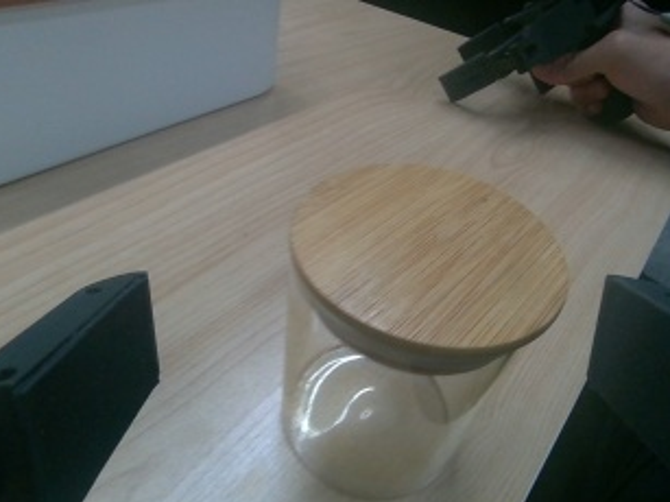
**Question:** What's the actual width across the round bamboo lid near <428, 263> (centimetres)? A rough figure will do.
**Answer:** 6

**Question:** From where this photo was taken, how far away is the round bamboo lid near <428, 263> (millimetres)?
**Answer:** 110

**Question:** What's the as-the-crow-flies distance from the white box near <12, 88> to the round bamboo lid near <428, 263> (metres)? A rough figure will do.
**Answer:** 0.22

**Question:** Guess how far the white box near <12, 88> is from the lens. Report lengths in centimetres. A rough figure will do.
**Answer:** 22

